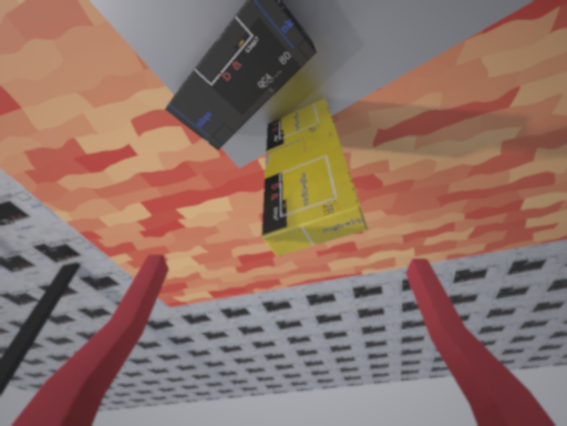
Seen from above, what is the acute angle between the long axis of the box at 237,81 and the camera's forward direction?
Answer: approximately 48 degrees
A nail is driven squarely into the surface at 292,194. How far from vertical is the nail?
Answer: approximately 90 degrees
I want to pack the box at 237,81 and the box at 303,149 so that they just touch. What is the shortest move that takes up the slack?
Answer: approximately 0.02 meters
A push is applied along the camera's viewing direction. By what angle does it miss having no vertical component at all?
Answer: approximately 46 degrees
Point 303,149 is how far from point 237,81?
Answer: approximately 0.06 meters
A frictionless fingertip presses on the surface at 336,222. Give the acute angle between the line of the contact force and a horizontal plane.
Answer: approximately 89 degrees
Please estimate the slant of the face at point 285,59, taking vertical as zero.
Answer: approximately 90 degrees
